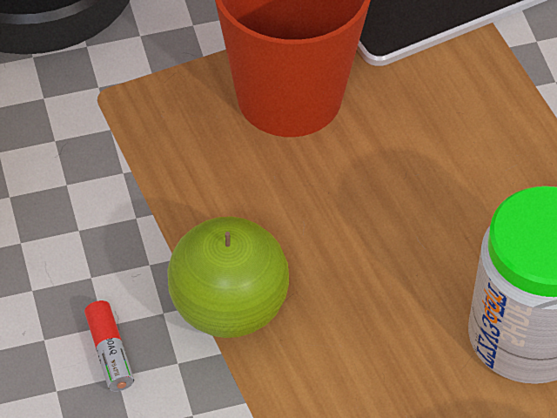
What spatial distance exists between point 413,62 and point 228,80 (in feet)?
0.367

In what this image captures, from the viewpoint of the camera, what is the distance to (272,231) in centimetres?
107.9

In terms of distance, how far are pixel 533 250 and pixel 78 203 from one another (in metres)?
0.276

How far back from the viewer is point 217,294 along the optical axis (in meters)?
0.993

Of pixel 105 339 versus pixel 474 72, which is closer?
pixel 105 339

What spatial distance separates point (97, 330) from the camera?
3.358 ft

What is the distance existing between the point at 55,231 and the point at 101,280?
0.142 feet

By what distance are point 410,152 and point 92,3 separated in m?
0.207

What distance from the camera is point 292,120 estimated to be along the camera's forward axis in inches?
43.38

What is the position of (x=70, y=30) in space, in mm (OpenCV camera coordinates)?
(-124, -106, 1141)

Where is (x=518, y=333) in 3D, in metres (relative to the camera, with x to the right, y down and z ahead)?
(0.122, 0.064, 0.981)

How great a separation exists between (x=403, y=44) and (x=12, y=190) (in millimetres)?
249

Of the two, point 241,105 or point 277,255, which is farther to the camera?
point 241,105

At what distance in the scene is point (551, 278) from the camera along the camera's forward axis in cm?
94.4

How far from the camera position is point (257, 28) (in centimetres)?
112.5

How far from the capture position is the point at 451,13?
1165 millimetres

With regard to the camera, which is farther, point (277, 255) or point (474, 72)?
point (474, 72)

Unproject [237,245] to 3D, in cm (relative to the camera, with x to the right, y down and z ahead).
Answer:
(-2.1, 1.9, 100.0)

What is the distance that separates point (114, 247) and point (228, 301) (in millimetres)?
104

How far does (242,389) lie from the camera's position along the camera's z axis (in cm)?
101.8

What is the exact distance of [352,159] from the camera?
110.9cm
